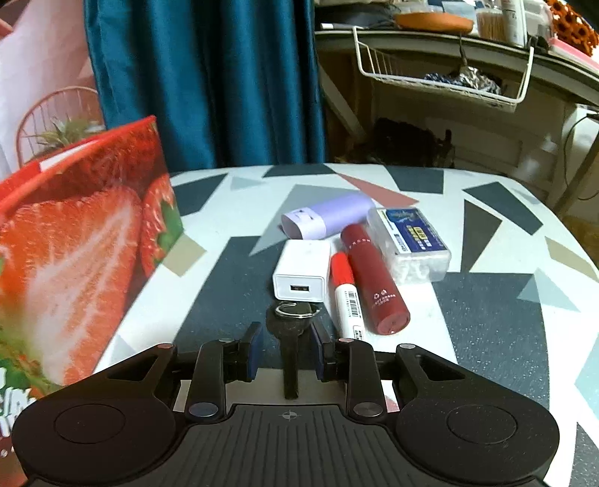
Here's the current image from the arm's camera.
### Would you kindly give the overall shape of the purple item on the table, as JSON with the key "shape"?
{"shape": "cylindrical"}

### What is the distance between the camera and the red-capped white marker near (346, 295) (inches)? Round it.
7 inches

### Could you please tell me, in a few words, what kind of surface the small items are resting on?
A table with a geometric-patterned top

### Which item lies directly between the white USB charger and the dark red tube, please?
A white marker with a red cap lies between them.

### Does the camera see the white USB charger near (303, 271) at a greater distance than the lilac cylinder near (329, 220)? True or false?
False

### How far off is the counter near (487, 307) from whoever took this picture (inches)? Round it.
7 inches

